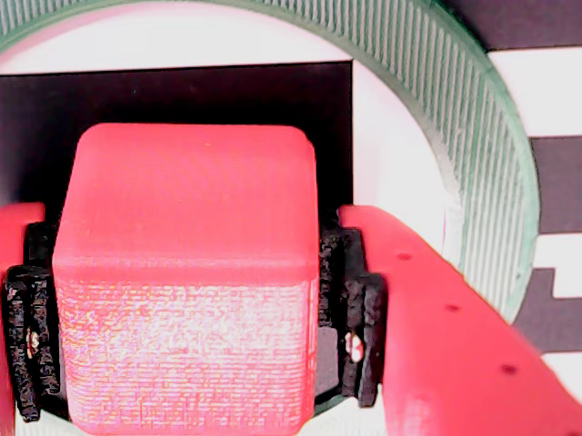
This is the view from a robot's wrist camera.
Tell me the distance from the viewpoint to the green circle @ (x=486, y=182). Give it in centimetres. Digits only.
6.6
Give the 3D distance separating pixel (x=344, y=89) and the green circle @ (x=486, y=182). Give it in centimetres. Digits only.
1.9
Along the viewing direction, how far away is pixel (x=453, y=84) (centimetres)? Digits only.
6.1
What depth does the camera see pixel (x=551, y=101) at (centimetres)? Digits only.
6.2
So how far away from us is pixel (x=131, y=95) in this picture (centimetres)? Digits only.
6.0
I want to know how far pixel (x=541, y=66) is from the camera. Give it in centimetres. Digits only.
6.0
In this picture, how far from the camera is pixel (x=344, y=89) (centimetres)? Digits only.
6.1
Distance from camera to pixel (x=40, y=153): does it exceed 13 centimetres? Return a boolean.
False
